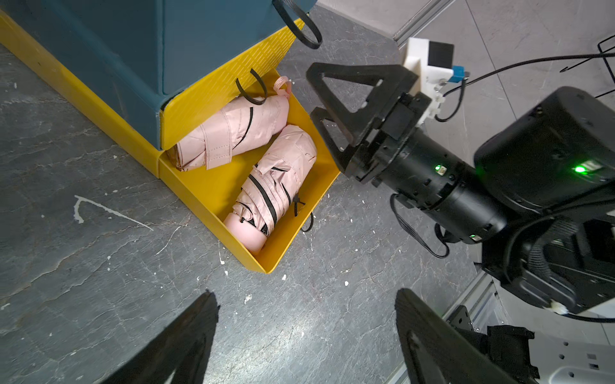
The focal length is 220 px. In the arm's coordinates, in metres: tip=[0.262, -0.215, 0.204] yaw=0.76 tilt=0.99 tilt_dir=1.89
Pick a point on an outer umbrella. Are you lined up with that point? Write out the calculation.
Outer umbrella: at (279, 176)
Spot straight below the gripper: (215, 288)
Gap right in the image ~ 0.049 m
Gap up in the image ~ 0.121 m
Image right, in the arm's axes = (cos(yaw), sin(yaw)) = (cos(0.76), sin(0.76)) = (0.725, 0.689)
Image up, in the arm's axes = (-sin(yaw), cos(yaw)) = (-0.689, 0.725)
Move = gap right * image right + gap up * image up = 0.049 * (0.725, 0.689) + 0.121 * (-0.689, 0.725) = (-0.048, 0.121) m
Target = tip + move = (0.262, -0.215) + (-0.048, 0.121) = (0.214, -0.094) m
Distance to move = sqrt((-0.048)**2 + 0.121**2) = 0.130 m
Lined up (within 0.02 m)? 0.130 >= 0.02, so no
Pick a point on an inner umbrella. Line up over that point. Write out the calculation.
Inner umbrella: at (233, 133)
Spot straight below the gripper: (215, 288)
Gap right in the image ~ -0.019 m (measured in the arm's xy plane; from this camera angle, the point appears right of the landing spot)
Gap up in the image ~ 0.145 m
Image right, in the arm's axes = (cos(yaw), sin(yaw)) = (cos(0.76), sin(0.76)) = (0.725, 0.689)
Image up, in the arm's axes = (-sin(yaw), cos(yaw)) = (-0.689, 0.725)
Move = gap right * image right + gap up * image up = -0.019 * (0.725, 0.689) + 0.145 * (-0.689, 0.725) = (-0.114, 0.092) m
Target = tip + move = (0.262, -0.215) + (-0.114, 0.092) = (0.148, -0.123) m
Distance to move = sqrt((-0.114)**2 + 0.092**2) = 0.146 m
Lined up already (within 0.02 m)? 0.146 >= 0.02, so no
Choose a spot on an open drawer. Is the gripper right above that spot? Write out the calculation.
Open drawer: at (303, 213)
Spot straight below the gripper: (215, 288)
Gap right in the image ~ 0.082 m
Gap up in the image ~ 0.081 m
Image right, in the arm's axes = (cos(yaw), sin(yaw)) = (cos(0.76), sin(0.76)) = (0.725, 0.689)
Image up, in the arm's axes = (-sin(yaw), cos(yaw)) = (-0.689, 0.725)
Move = gap right * image right + gap up * image up = 0.082 * (0.725, 0.689) + 0.081 * (-0.689, 0.725) = (0.004, 0.115) m
Target = tip + move = (0.262, -0.215) + (0.004, 0.115) = (0.266, -0.100) m
Distance to move = sqrt(0.004**2 + 0.115**2) = 0.115 m
Lined up (within 0.02 m)? 0.115 >= 0.02, so no
